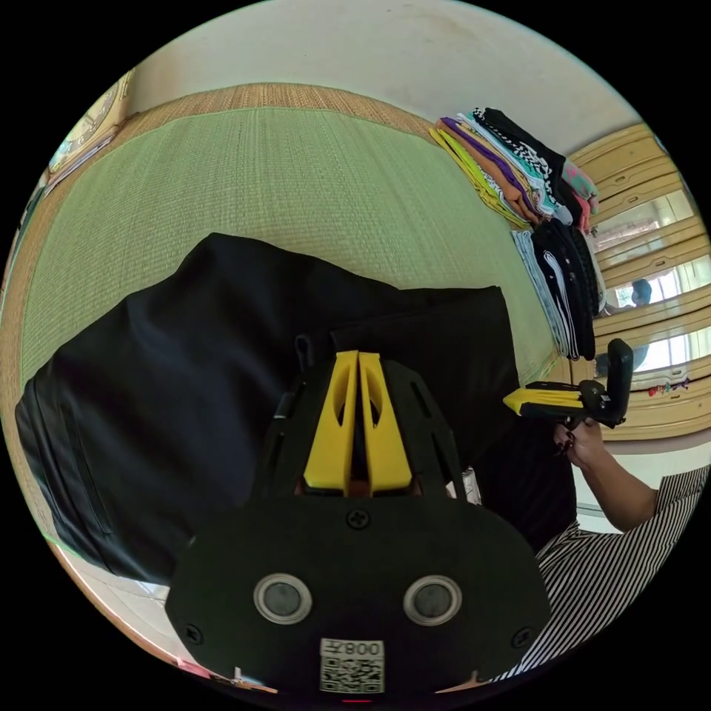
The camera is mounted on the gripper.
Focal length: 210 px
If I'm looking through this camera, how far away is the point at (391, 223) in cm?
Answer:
about 32.4 centimeters
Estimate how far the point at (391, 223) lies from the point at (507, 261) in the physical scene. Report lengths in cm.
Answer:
about 43.2 centimeters
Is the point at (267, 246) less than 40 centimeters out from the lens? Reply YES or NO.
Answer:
YES
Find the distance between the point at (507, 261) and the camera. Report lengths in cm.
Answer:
about 49.1 centimeters
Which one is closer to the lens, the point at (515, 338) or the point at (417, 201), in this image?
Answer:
the point at (417, 201)
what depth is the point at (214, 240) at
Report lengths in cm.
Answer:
about 17.9 centimeters
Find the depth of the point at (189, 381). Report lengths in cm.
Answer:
about 17.3 centimeters
